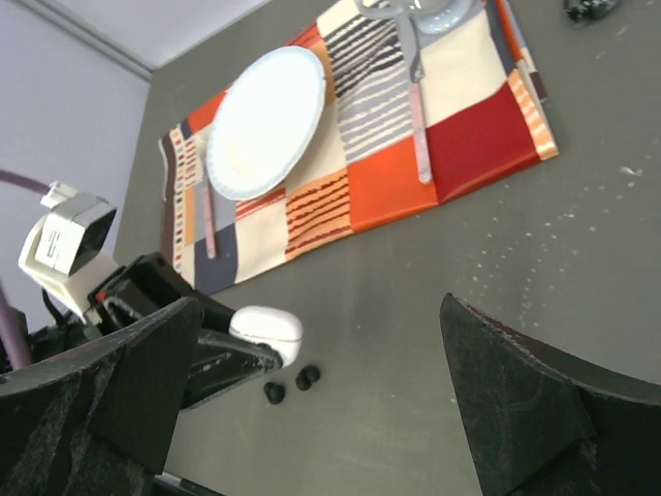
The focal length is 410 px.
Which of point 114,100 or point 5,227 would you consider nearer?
point 5,227

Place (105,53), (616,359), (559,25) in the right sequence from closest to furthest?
(616,359) → (559,25) → (105,53)

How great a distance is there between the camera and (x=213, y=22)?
734mm

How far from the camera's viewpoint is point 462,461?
0.31 meters

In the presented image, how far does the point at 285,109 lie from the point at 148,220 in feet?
1.11

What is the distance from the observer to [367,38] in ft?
1.59

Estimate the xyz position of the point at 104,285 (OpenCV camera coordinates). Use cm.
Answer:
(-15.2, 2.3, 27.1)

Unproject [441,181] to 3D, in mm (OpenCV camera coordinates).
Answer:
(104, -65, 378)

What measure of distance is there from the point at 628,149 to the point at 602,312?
0.12 meters

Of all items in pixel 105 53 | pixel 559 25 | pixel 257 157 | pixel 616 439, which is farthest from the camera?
pixel 105 53

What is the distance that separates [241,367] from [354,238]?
7.61 inches

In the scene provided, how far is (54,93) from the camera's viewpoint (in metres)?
0.73

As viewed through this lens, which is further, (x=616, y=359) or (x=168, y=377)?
(x=616, y=359)

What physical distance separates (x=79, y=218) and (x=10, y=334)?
9.5 centimetres

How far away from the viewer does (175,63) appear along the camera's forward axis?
0.80 m

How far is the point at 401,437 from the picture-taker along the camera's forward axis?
348 mm

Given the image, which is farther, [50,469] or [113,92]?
[113,92]

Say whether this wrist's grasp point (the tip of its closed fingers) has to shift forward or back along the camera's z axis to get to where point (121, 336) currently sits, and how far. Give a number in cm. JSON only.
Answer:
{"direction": "back", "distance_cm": 4.6}

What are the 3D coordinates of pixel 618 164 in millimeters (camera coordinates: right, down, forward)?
(217, -65, 301)

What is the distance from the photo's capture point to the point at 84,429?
0.256ft

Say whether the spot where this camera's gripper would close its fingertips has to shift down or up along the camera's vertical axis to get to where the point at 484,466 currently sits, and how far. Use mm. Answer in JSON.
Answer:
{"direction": "down", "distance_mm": 39}

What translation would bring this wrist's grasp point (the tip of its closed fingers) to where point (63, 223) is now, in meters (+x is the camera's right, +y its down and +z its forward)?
(-0.153, -0.036, 0.087)

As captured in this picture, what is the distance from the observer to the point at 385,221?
1.330 ft

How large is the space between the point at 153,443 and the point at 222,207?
493 mm

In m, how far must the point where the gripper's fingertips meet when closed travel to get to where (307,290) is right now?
0.30

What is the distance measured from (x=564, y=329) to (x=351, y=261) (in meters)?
0.20

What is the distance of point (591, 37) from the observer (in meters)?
0.34
